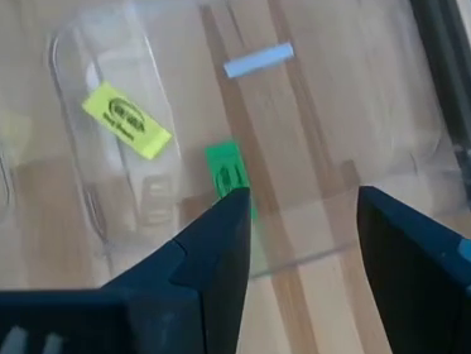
<question>To crop away whatever lies beyond the yellow eraser at (128, 116), on the side opposite the green eraser at (226, 172), which edge of the image would you trim, right or left?</question>
<answer>left</answer>
<question>If the arms must not cross, with one working from the image's left and the other from its right, which object goes to the right arm, the yellow eraser at (128, 116) or the green eraser at (226, 172)?</question>
<answer>the green eraser</answer>
<question>If objects were handed over in order from the top of the image to the bottom, which of the yellow eraser at (128, 116) or the green eraser at (226, 172) would be handed over first?</question>
<answer>the yellow eraser</answer>
